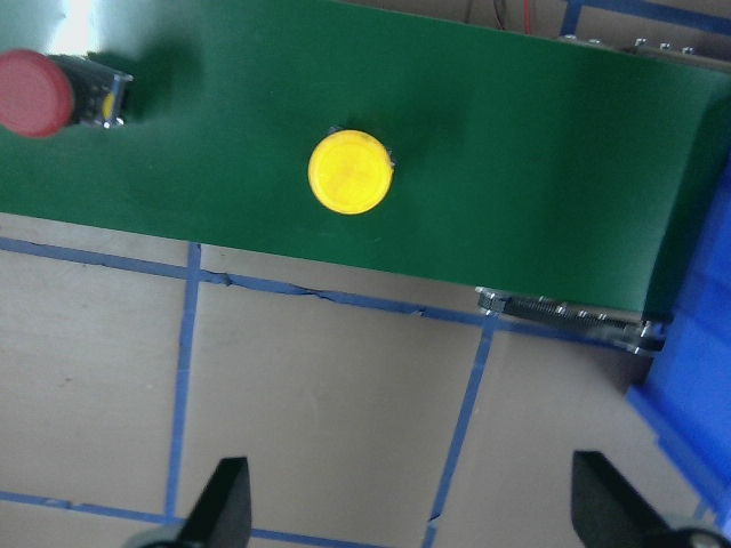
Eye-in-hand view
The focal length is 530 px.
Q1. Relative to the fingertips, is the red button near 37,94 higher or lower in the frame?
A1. higher

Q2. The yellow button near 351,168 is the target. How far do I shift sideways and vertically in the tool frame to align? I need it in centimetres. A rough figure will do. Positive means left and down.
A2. [2, -10]

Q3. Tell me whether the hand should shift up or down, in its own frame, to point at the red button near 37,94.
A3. up

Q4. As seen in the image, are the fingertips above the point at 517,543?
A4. yes

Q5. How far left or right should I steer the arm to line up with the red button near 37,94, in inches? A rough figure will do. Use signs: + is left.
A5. 7

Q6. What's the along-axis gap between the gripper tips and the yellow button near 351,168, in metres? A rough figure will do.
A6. 0.12

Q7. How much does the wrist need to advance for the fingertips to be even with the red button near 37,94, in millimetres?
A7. 109

